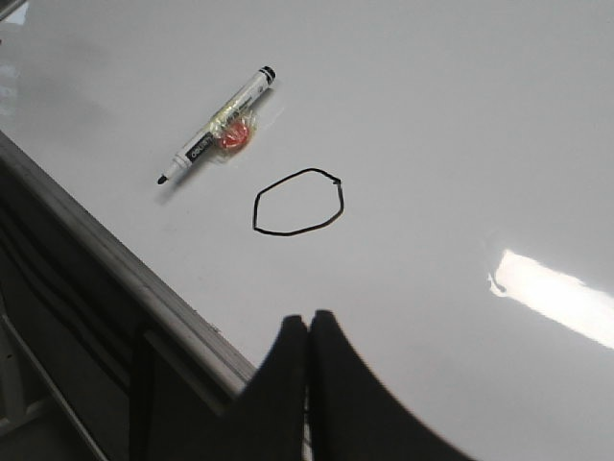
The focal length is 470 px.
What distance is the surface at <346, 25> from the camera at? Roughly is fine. 44 centimeters
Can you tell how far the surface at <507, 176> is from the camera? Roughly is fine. 33 centimeters
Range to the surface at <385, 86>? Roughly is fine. 40 centimeters
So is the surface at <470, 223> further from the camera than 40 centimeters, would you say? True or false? false
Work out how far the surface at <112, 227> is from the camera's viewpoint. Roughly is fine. 40 centimeters
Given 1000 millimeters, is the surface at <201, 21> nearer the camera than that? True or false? true
